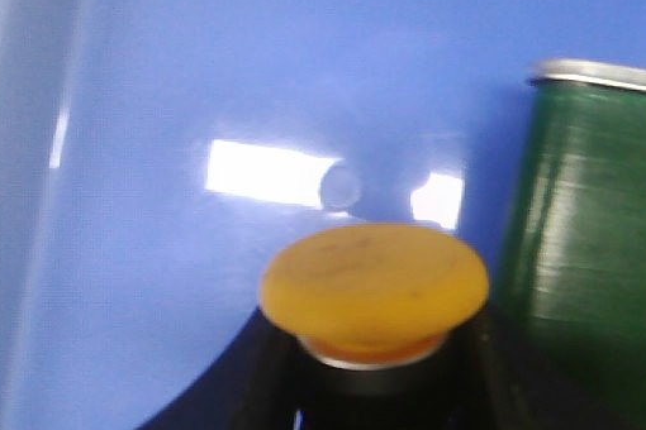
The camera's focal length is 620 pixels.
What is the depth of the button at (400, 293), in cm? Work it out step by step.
Real span ≈ 3.9 cm
Edge pixels: (260, 293), (488, 293)
Span in the image = 488 - 260 = 228 px
Distance from the camera = focal length × real span / span in the image = 620 × 3.9 / 228 = 10.6 cm
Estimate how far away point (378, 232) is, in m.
0.123
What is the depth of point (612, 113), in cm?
16.8
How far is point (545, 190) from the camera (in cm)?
17.1
